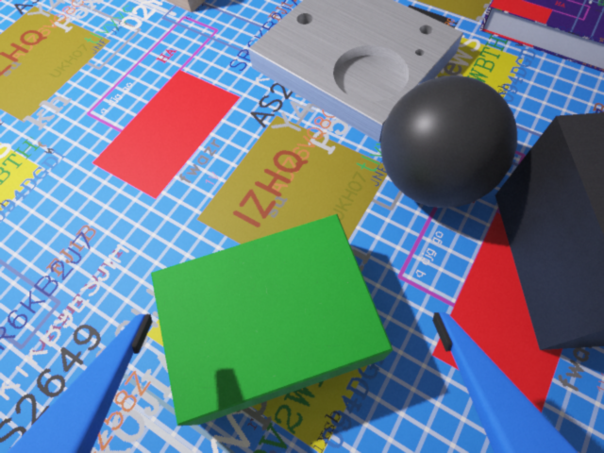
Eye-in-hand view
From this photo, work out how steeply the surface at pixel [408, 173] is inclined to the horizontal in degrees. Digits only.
77
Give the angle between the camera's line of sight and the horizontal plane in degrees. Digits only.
65
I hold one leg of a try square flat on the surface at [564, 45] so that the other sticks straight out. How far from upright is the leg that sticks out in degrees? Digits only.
90
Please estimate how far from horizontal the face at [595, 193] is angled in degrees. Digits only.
0
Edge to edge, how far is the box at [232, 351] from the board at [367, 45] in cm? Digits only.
7.1
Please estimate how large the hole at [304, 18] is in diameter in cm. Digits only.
1.1
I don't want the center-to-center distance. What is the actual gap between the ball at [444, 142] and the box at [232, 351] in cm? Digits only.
3.6
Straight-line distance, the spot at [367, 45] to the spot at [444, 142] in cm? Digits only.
12.0
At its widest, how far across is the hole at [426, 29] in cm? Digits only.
0.9
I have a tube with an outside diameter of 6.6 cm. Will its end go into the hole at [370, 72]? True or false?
False
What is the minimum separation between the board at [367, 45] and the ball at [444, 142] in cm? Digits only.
0.9
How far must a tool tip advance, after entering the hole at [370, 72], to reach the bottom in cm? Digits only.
0.8
